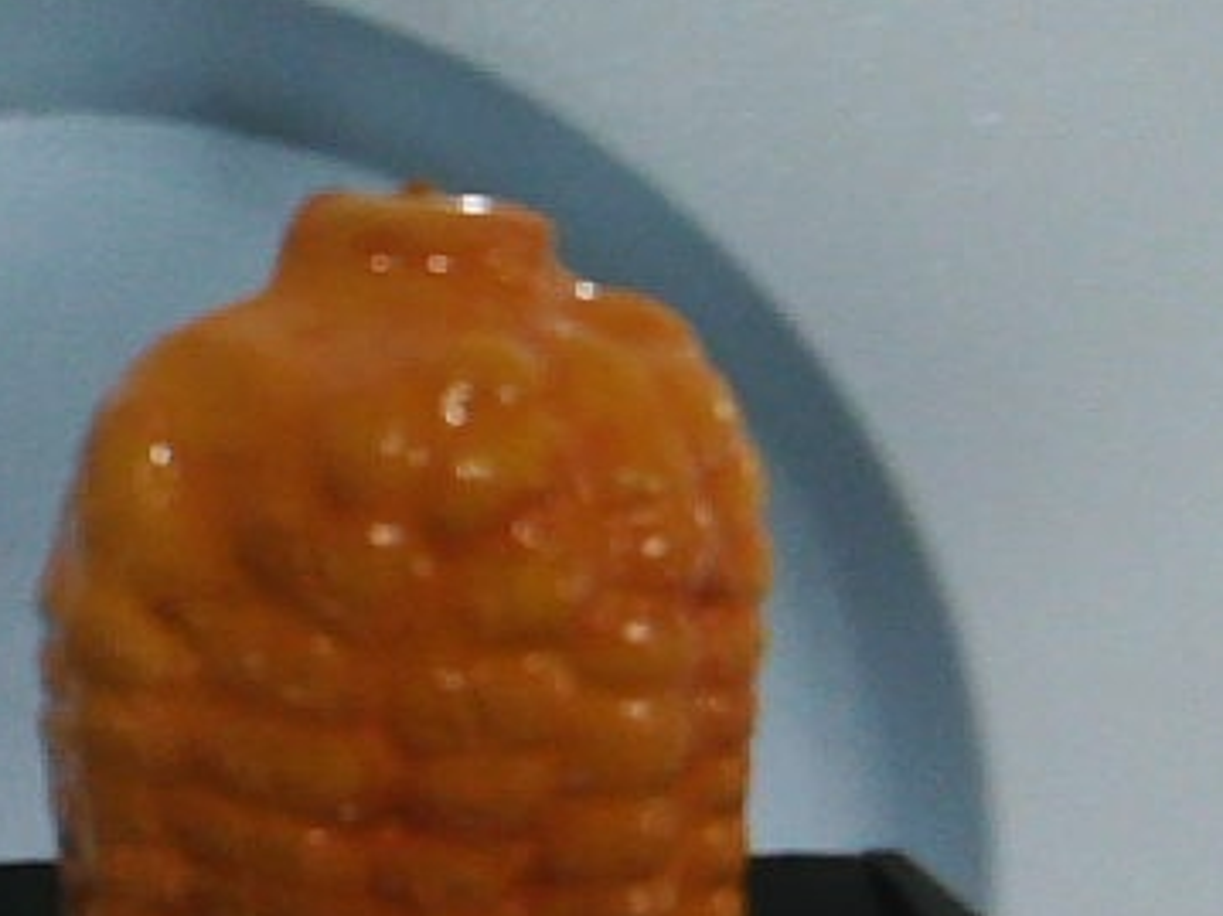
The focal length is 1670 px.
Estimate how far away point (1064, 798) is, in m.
0.184
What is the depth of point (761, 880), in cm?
10.8
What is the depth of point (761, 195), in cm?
18.0
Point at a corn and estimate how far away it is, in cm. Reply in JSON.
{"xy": [410, 573], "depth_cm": 8.5}
